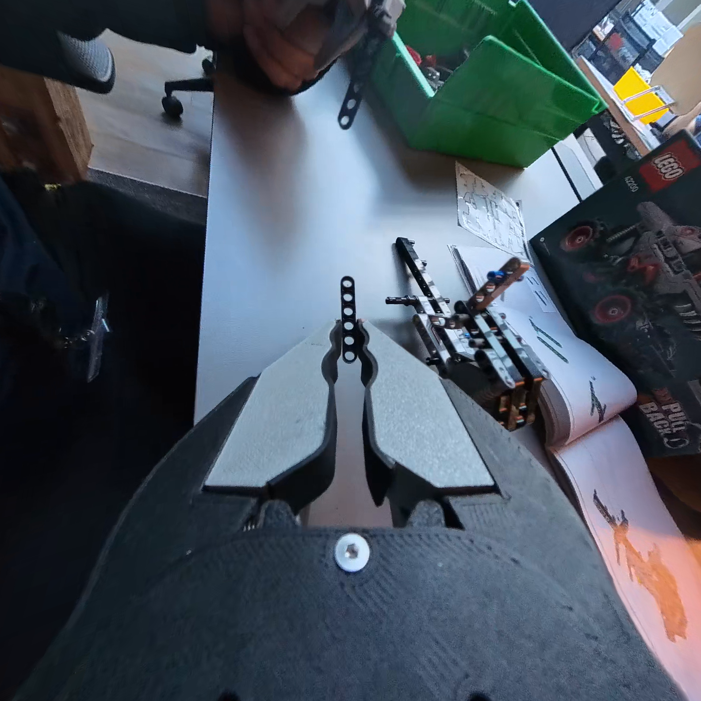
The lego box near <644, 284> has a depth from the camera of 274 mm.
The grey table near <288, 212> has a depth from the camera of 207 mm.
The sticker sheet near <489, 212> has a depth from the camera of 344 mm.
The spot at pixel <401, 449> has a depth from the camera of 72 mm.
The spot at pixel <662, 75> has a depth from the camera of 1492 mm.
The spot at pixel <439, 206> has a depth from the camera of 301 mm.
